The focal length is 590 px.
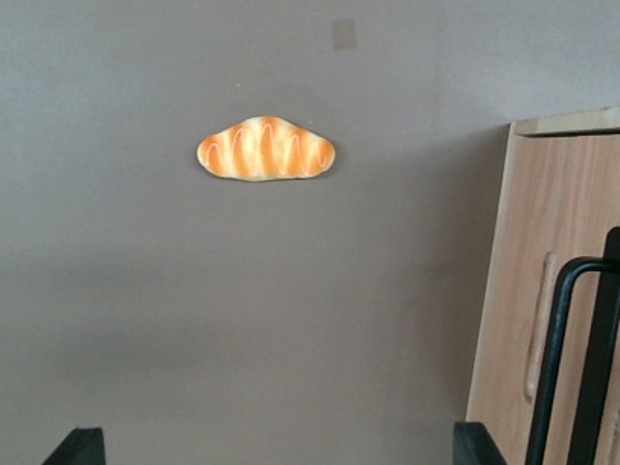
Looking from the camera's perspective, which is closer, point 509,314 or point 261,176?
point 509,314

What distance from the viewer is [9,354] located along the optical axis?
2.135 ft

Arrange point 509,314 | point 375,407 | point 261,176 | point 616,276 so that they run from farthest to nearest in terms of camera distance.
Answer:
point 375,407 > point 261,176 > point 509,314 > point 616,276

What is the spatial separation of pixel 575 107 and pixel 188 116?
39.5 centimetres

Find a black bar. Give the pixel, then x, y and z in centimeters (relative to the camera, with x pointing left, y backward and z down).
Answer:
(591, 363), at (-17.6, -36.8, 8.2)

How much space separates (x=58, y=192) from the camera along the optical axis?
62.3 centimetres

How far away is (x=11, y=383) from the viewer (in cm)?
65.6

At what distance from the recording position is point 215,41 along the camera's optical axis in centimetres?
59.5

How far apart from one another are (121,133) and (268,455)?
0.381 m

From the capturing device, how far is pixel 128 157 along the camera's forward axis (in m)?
0.614

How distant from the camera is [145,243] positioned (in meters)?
0.627

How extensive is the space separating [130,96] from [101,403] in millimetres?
333

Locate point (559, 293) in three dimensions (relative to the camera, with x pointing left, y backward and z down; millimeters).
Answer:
(-153, -358, 37)

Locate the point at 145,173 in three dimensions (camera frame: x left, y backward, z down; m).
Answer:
(0.171, -0.616, -0.062)

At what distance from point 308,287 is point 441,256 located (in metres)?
0.143

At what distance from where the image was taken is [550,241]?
459 millimetres

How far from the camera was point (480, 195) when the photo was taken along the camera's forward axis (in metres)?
0.607

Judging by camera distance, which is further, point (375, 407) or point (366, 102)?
point (375, 407)
